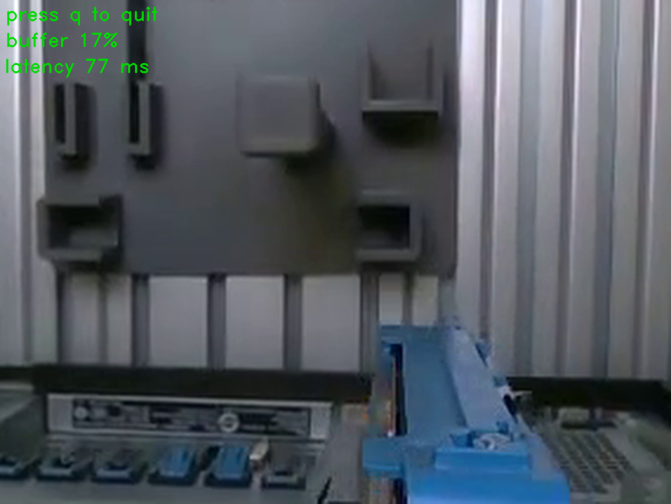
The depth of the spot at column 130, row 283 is 47.7 cm.
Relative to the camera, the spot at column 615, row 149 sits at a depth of 46.3 cm.
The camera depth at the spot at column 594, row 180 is 46.4 cm.
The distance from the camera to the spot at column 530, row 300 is 47.0 cm.
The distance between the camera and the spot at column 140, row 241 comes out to 46.8 cm.
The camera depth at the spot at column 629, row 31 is 45.9 cm.
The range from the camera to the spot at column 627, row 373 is 47.0 cm.
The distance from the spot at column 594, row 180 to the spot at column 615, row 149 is 1.9 cm.
